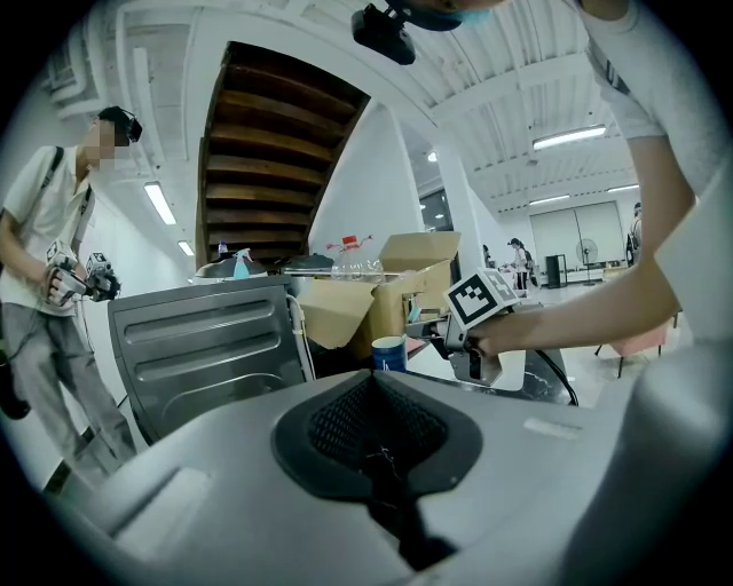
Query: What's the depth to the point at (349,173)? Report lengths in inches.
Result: I'd estimate 61.4 inches.
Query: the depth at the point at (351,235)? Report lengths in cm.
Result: The camera is 166.9 centimetres from the point at (351,235).
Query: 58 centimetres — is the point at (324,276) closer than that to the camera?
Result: No.
